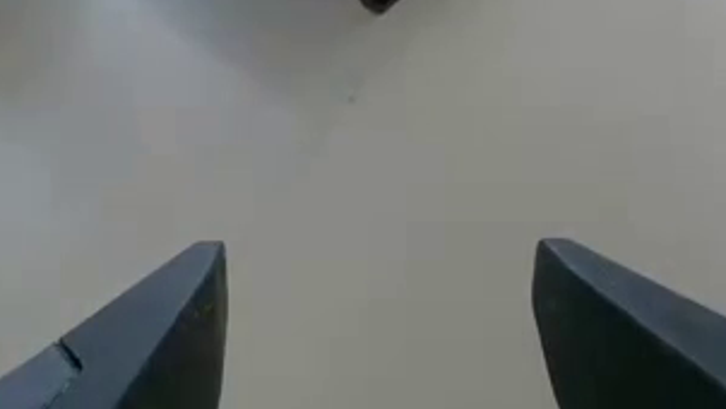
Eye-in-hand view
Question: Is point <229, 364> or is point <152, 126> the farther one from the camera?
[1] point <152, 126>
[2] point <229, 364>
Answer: 1

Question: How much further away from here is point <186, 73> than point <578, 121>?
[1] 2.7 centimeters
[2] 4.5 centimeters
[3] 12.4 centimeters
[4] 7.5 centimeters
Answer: 3

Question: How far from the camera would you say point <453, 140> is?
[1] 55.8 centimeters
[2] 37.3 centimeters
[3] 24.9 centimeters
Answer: 3

